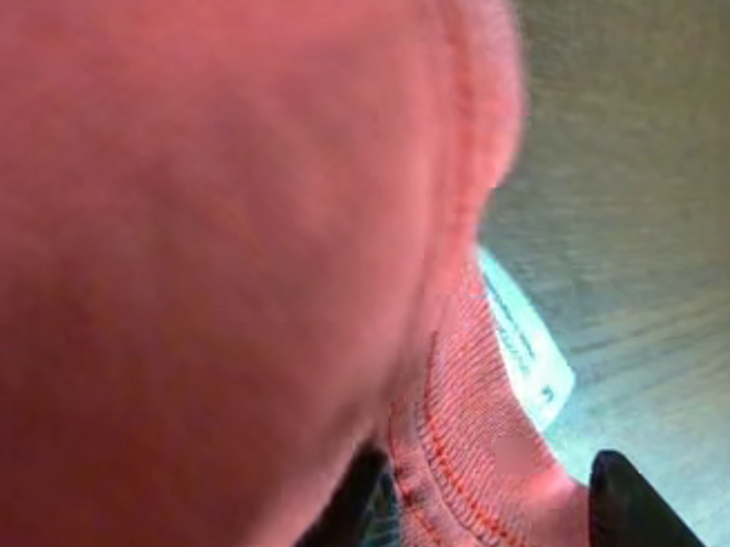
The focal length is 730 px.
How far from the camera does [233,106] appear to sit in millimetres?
125

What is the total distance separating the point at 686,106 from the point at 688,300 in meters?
0.068

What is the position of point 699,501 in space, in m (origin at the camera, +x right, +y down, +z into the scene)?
(0.131, 0.090, 0.270)

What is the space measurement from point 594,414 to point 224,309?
0.445ft

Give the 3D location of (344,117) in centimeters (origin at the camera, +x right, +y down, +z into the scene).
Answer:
(-0.3, -2.9, 13.6)

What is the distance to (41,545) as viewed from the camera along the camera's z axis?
12.3 centimetres

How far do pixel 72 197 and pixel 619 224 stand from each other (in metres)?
0.154

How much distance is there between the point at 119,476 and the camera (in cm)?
12.6

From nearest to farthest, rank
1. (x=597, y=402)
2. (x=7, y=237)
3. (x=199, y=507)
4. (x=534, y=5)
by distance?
(x=7, y=237) < (x=199, y=507) < (x=534, y=5) < (x=597, y=402)

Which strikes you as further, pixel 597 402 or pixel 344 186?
pixel 597 402

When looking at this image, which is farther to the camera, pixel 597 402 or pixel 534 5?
pixel 597 402

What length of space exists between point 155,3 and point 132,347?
54mm

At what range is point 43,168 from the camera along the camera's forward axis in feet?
0.370

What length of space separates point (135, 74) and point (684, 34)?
177 millimetres

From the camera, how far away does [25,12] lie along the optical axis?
110mm

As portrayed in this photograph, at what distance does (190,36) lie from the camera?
12.0 centimetres

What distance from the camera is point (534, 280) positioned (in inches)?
7.62

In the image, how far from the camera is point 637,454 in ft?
0.777

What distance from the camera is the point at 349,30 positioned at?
0.137 meters

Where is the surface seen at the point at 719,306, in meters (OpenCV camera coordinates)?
(0.133, 0.013, 0.256)

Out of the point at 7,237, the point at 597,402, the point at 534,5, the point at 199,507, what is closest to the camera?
the point at 7,237

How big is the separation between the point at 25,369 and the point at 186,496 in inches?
1.35

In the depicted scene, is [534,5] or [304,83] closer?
[304,83]
